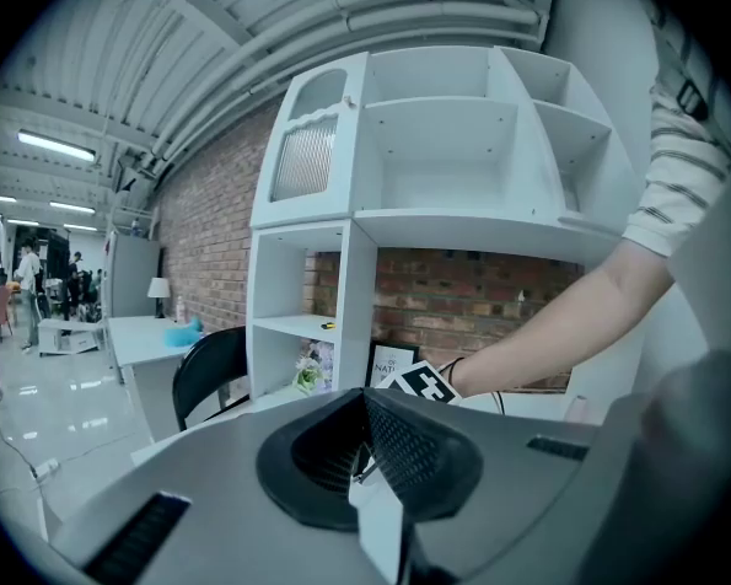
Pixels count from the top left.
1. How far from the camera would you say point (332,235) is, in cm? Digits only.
44.1
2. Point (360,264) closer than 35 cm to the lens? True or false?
false
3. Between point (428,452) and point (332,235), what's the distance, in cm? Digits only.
44.9
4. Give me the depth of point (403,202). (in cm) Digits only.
57.6
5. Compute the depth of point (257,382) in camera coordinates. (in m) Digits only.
0.467
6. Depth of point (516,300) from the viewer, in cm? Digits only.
51.7
